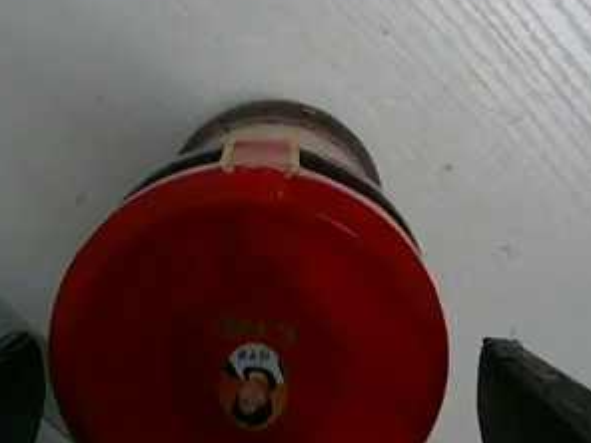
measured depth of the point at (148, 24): 0.243 m
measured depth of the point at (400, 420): 0.127 m
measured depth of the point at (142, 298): 0.123 m
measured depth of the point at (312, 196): 0.120 m
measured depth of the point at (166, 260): 0.121 m
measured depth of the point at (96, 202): 0.256 m
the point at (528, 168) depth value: 0.252 m
